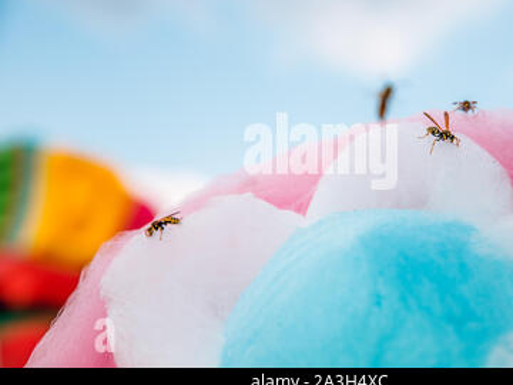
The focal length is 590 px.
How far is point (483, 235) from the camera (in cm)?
25.5
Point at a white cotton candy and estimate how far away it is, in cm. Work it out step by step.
Location: (421, 180)
Edges: (321, 180), (509, 180)
Size in the image = 509 - 321 = 188 px
Real size ~ 8.8 cm
Depth = focal length * real size / size in the image = 590 * 8.8 / 188 = 27.6 cm
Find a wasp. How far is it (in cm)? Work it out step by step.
Location: (441, 131)
Edges: (423, 113), (458, 144)
Size in the image = sqrt((458 - 423)**2 + (144 - 113)**2) = 47 px
Real size ~ 2.2 cm
Depth = focal length * real size / size in the image = 590 * 2.2 / 47 = 27.6 cm
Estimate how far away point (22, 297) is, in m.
0.36
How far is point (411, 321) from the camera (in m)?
0.23
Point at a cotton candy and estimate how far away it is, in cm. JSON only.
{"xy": [382, 295], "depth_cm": 23.6}
